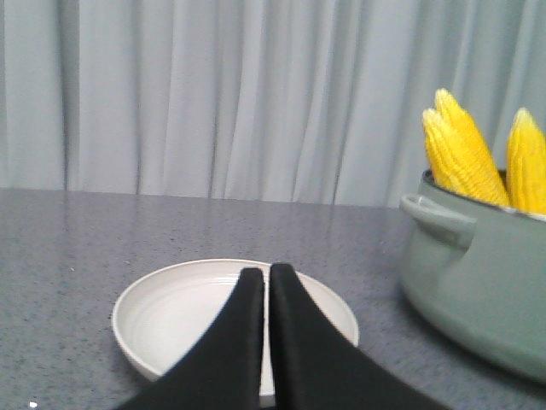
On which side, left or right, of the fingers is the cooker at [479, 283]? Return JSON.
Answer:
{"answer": "right"}
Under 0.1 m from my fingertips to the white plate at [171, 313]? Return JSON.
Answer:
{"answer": false}
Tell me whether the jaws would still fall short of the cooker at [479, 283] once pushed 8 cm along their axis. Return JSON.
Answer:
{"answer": true}
